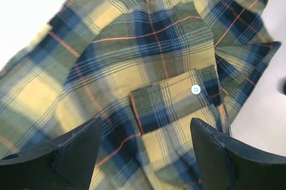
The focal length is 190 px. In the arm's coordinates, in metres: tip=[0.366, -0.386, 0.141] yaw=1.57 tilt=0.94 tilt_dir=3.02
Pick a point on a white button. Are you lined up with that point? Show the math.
White button: pixel (194, 89)
Where the gripper would land if lowered straight down: (138, 116)
Offset right in the image ≈ 0.075 m
Offset up in the image ≈ 0.035 m
Image right, in the arm's axes = (cos(yaw), sin(yaw)) = (cos(1.57), sin(1.57)) = (0.001, 1.000)
Image up, in the arm's axes = (-sin(yaw), cos(yaw)) = (-1.000, 0.001)
Move = offset right × image right + offset up × image up = 0.075 × (0.001, 1.000) + 0.035 × (-1.000, 0.001) = (-0.035, 0.075) m
New position = tip + move = (0.366, -0.386) + (-0.035, 0.075) = (0.331, -0.311) m
Length of the move = √((-0.035)² + 0.075²) = 0.083 m
Lined up (within 0.02 m)? 0.083 ≥ 0.02, so no
